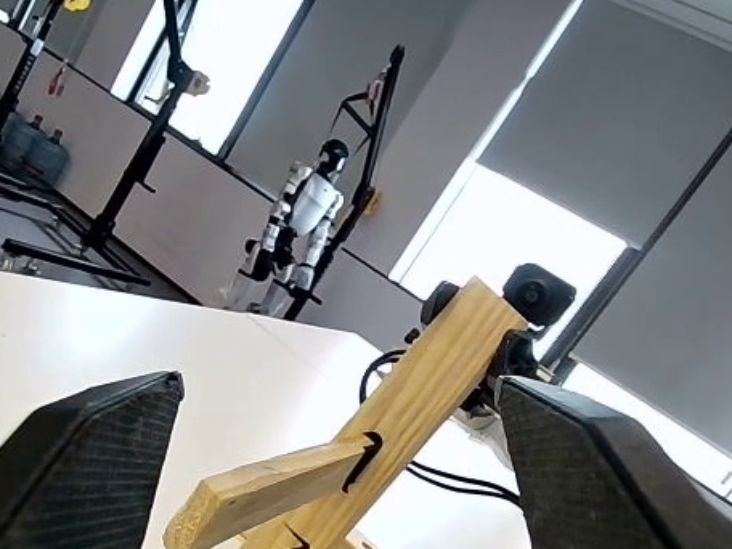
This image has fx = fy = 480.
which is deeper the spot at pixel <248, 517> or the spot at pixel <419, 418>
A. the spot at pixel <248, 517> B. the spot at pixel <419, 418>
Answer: B
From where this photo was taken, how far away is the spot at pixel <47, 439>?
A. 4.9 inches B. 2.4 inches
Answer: B
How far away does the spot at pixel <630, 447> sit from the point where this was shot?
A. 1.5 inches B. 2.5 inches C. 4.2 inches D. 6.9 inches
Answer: B
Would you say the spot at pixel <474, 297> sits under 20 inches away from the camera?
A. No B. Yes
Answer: B
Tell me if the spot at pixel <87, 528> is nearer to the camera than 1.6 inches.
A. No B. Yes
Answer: A
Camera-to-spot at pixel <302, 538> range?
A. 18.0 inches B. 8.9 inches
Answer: B
